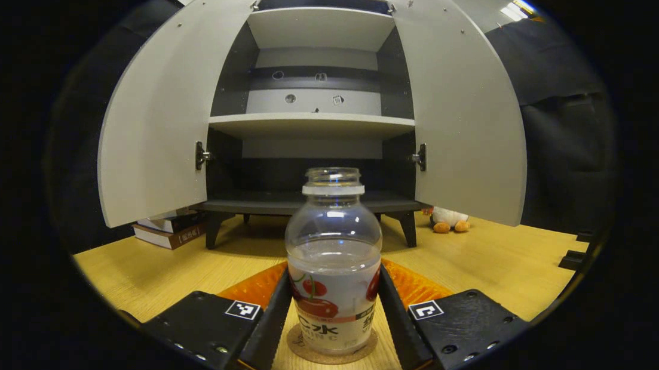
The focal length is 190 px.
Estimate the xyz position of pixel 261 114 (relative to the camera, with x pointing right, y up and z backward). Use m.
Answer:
(-0.132, 0.152, -0.329)

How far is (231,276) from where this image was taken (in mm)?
273

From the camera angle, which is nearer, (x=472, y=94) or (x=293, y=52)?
(x=472, y=94)

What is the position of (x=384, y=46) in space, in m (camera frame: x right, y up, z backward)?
(0.194, 0.564, -0.491)

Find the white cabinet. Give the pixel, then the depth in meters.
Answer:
(313, 123), 0.375 meters

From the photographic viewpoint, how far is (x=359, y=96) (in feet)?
1.982

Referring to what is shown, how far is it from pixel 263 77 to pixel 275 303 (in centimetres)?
72.9

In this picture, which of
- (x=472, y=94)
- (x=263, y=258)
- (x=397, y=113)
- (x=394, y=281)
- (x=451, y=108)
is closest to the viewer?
(x=394, y=281)

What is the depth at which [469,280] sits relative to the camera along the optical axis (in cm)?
22.9

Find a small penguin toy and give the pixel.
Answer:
(448, 219)

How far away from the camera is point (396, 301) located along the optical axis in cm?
8.3

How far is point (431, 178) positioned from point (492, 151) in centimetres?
15.3

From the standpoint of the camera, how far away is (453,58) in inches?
7.90

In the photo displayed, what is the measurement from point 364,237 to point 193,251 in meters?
0.425

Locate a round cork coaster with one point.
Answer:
[332,358]

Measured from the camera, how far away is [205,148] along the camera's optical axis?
317 millimetres

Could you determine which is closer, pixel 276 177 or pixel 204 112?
pixel 204 112

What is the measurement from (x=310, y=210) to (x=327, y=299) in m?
0.064

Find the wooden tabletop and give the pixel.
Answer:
(492, 263)

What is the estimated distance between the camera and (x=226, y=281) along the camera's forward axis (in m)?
0.252

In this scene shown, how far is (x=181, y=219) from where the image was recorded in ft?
1.182
